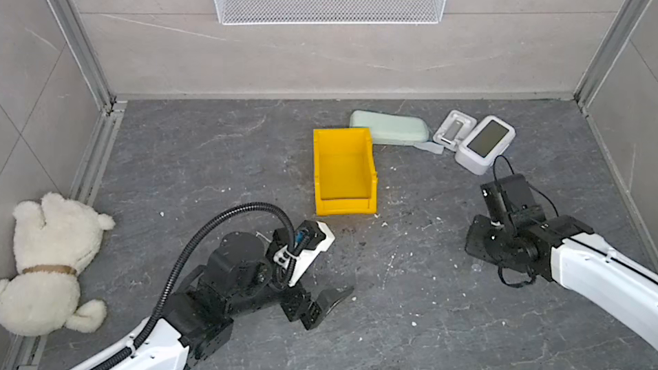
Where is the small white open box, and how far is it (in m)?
(451, 134), 1.144 m
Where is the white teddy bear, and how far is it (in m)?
(56, 235), 0.886 m
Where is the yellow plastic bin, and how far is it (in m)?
(344, 166), 1.137 m
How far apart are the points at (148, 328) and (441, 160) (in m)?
0.744
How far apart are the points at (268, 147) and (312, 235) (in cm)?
50.3
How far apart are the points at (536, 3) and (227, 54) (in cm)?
69.3
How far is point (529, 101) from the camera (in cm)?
123.5
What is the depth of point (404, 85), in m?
1.260
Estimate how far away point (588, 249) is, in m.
0.590
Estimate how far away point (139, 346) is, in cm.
54.2
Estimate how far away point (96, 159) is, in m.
1.157
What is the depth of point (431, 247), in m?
0.976
